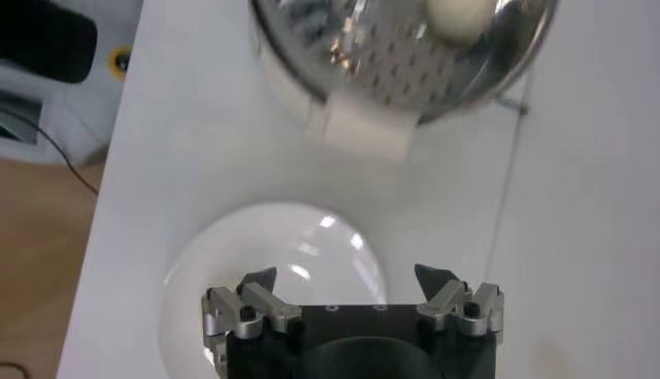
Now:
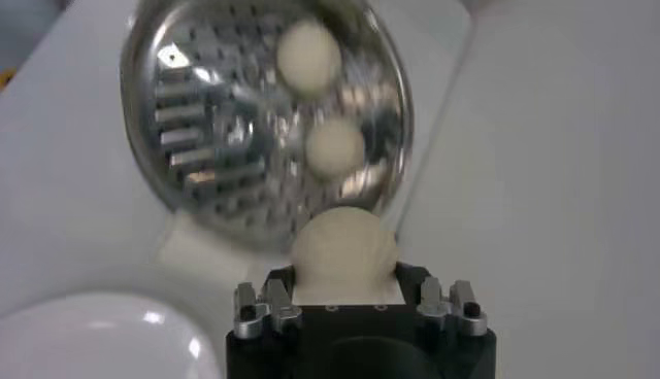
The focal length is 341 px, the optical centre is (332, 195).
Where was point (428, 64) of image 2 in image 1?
out of view
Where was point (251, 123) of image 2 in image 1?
out of view
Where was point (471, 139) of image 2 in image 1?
out of view
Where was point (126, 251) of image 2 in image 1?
[271, 168]
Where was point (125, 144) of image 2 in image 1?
[243, 66]
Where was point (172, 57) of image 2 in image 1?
out of view
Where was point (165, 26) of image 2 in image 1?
out of view
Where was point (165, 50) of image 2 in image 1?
out of view
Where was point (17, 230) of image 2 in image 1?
[183, 163]
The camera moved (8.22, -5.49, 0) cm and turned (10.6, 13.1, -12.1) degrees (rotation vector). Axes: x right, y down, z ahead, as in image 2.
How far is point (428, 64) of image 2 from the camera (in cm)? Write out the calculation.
In image 1: out of view, so can't triangulate
Depth ≈ 71.2 cm
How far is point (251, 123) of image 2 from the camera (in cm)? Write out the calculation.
In image 1: out of view, so can't triangulate
Depth ≈ 38.1 cm
